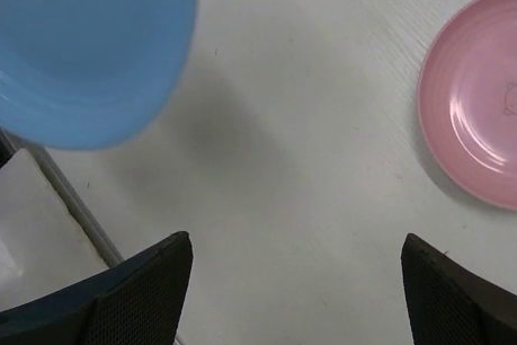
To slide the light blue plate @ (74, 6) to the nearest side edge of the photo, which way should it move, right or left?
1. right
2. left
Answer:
2.
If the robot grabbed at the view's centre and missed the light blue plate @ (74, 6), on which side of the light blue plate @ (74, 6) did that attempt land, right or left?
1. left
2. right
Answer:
2.
